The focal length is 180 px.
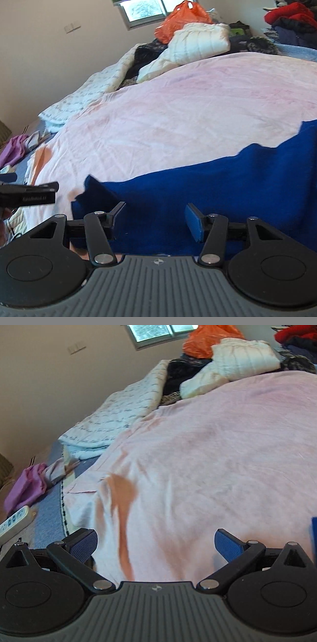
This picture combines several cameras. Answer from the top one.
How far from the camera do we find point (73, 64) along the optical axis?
5.411ft

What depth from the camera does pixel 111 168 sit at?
296 millimetres

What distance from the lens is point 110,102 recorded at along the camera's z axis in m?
0.605

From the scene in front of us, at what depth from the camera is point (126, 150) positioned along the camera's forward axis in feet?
1.061

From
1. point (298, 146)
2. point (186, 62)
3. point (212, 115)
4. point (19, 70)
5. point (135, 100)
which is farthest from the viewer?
point (19, 70)

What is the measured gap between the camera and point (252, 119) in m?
0.276

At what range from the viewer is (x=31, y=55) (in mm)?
1366

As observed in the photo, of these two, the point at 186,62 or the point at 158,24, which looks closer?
the point at 186,62

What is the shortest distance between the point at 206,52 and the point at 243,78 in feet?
1.163

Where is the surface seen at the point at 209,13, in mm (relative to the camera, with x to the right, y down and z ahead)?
(632, -1790, 1647)

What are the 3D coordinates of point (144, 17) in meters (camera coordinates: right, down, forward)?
(-0.172, -1.728, 1.732)

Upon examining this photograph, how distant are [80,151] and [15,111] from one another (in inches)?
75.37

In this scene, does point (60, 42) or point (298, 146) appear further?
point (60, 42)

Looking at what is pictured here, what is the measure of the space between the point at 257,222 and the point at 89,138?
0.404m

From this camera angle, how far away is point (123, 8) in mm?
1559

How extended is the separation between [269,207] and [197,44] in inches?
29.82

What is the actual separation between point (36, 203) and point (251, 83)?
49.4cm

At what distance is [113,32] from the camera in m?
1.663

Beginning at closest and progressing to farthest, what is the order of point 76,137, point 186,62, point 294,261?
point 294,261, point 76,137, point 186,62

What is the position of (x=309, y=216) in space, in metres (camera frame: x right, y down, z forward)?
(0.148, 0.055, 0.125)

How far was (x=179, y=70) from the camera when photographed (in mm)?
650

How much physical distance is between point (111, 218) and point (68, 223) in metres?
0.025

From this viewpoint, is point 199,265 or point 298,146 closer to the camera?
point 199,265
